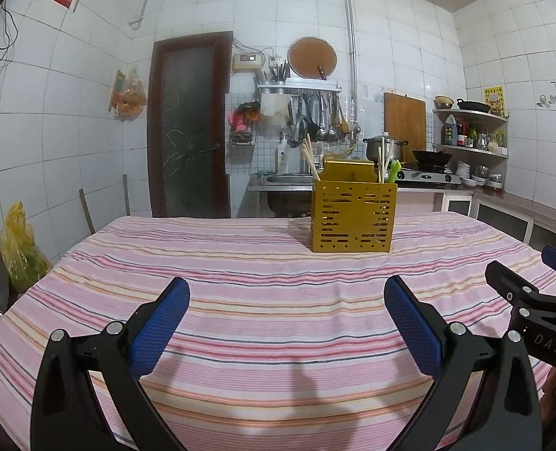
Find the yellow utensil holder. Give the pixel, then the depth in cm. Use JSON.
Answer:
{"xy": [353, 217], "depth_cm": 40.0}

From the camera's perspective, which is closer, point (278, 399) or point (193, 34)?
point (278, 399)

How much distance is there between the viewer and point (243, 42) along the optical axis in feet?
4.415

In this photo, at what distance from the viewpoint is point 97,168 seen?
1219 mm

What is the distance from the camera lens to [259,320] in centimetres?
24.5

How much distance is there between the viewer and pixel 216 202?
1725 millimetres

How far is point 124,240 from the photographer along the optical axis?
422 millimetres

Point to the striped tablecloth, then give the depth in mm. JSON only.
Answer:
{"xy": [247, 275], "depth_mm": 338}

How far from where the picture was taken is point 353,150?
5.336ft

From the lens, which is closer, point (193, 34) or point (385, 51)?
point (193, 34)

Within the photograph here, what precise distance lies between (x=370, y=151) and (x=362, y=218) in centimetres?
114.6

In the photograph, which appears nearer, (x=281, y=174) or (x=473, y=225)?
(x=473, y=225)

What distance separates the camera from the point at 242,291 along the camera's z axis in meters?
0.298

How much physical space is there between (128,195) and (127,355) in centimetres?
199.0

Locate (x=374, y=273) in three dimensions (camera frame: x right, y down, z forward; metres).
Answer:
(0.145, 0.074, 0.330)

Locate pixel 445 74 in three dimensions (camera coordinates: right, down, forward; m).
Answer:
(1.601, -1.421, 1.475)

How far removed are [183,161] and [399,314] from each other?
178.8 centimetres

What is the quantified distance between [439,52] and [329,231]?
242.6cm

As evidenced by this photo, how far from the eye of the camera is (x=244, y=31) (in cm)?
131.5
